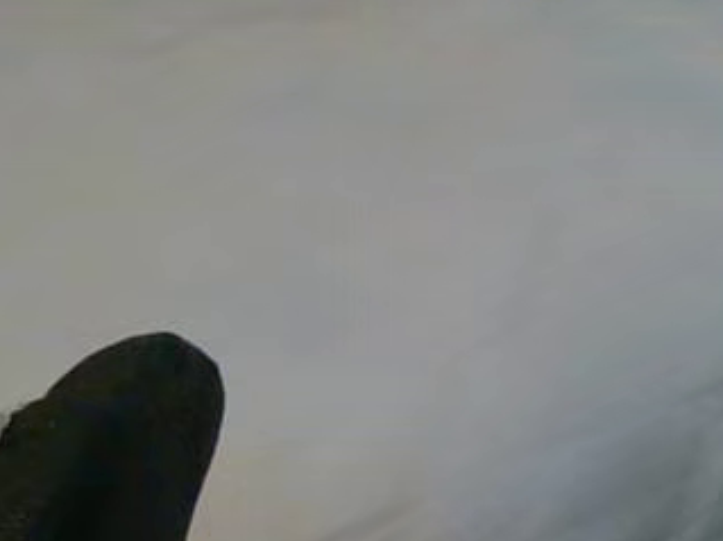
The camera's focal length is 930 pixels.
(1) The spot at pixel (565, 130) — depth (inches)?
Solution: 21.6 inches
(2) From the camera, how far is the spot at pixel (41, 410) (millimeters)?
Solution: 84 millimeters
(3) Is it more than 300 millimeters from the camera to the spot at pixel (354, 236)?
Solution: yes
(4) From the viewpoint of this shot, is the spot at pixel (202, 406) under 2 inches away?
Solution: no
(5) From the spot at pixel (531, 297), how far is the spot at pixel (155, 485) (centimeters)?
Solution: 36.7 centimeters
